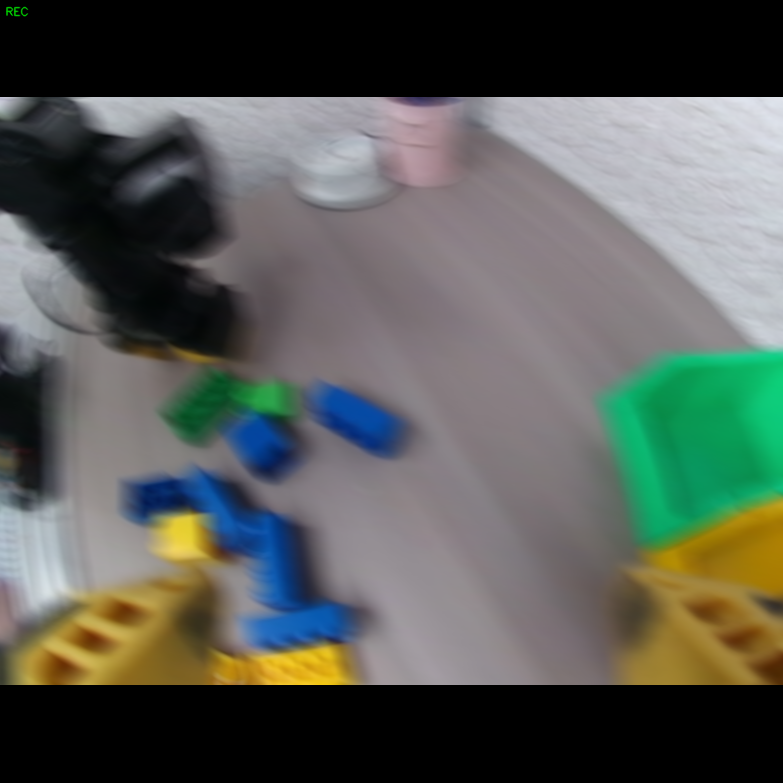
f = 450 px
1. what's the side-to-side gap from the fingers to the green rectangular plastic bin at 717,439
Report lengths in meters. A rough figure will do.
0.26 m to the right
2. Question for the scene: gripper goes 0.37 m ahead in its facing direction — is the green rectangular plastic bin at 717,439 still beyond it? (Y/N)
N
